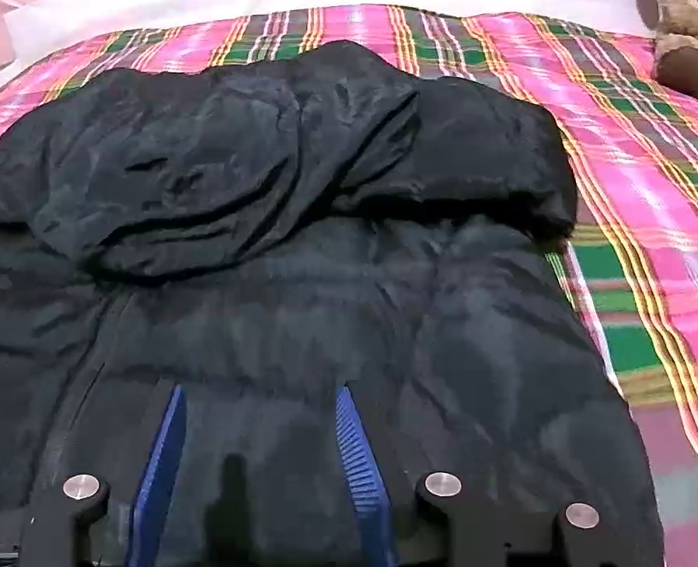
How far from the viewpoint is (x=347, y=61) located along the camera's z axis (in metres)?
0.37

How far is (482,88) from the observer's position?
358 millimetres

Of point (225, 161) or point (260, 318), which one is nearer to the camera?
point (260, 318)

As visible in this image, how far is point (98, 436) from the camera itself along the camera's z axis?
0.17 meters

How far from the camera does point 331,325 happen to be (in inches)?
8.79

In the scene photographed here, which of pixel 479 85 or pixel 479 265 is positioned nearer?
pixel 479 265

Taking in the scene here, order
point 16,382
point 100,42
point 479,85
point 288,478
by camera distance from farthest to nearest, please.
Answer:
point 100,42 → point 479,85 → point 16,382 → point 288,478

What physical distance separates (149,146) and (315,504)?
24.2 cm

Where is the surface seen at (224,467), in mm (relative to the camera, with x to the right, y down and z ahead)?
(-44, 69, 165)

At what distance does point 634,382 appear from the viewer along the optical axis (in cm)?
23.3

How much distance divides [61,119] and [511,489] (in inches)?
16.24

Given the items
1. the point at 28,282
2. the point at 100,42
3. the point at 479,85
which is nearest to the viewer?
the point at 28,282

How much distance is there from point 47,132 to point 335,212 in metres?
0.26

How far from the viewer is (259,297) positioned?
23.7 cm

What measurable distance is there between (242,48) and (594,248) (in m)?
0.59

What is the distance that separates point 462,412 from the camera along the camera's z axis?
190 mm

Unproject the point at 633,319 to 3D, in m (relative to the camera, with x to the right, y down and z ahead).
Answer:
(0.185, 0.023, 0.269)

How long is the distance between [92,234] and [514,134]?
0.949 ft

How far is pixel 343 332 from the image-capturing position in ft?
0.72

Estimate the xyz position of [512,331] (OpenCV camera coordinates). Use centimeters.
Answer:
(8.0, 2.3, 22.1)

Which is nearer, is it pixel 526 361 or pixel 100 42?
pixel 526 361

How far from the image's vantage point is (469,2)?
2.533ft

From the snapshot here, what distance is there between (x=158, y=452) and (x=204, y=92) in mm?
294
